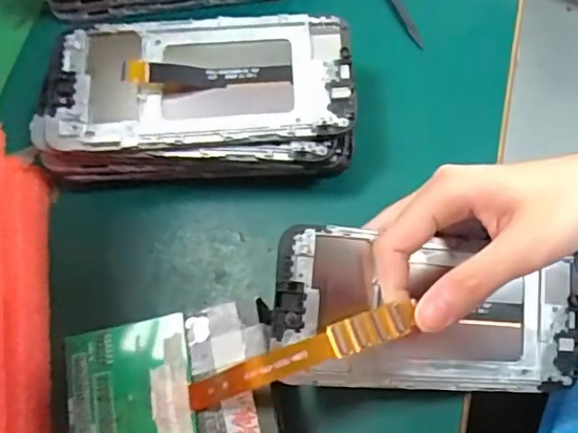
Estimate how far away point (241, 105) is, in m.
0.306
